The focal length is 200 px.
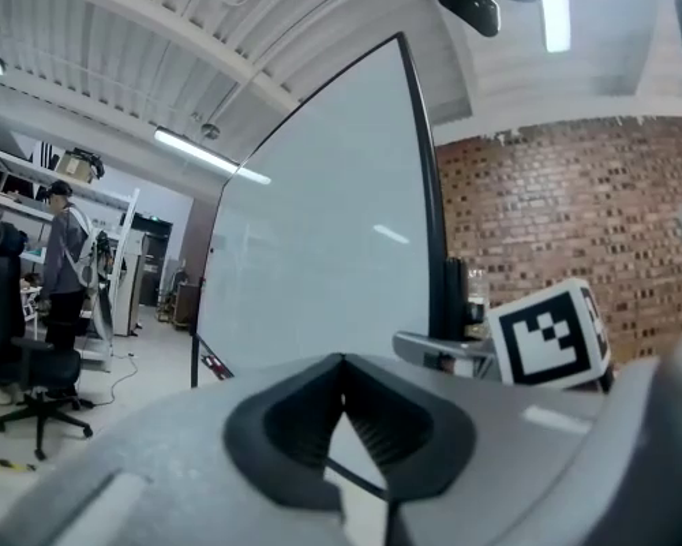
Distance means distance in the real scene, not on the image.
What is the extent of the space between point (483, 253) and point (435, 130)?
1047mm

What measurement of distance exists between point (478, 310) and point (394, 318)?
0.09 m

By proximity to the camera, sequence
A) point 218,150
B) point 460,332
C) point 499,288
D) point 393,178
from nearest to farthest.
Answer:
point 460,332, point 393,178, point 499,288, point 218,150

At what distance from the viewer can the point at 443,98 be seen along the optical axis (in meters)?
1.21

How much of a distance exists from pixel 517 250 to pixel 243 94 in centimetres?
227.3

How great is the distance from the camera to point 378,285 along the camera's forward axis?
0.821 ft

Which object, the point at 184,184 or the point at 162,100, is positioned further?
the point at 184,184

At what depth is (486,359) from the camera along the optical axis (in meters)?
0.12

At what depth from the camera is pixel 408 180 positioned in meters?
0.24

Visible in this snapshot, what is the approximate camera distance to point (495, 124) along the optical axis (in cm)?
106.8

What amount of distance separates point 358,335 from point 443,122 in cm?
189.8

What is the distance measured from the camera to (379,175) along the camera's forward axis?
269 mm

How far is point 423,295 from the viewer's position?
0.21 m

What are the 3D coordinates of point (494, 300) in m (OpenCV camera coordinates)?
(0.875, 0.173, 1.037)

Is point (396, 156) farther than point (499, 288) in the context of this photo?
No

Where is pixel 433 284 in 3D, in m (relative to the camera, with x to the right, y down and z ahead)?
(0.093, 0.013, 0.200)

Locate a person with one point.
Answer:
[62,257]

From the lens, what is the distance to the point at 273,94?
3.827 feet
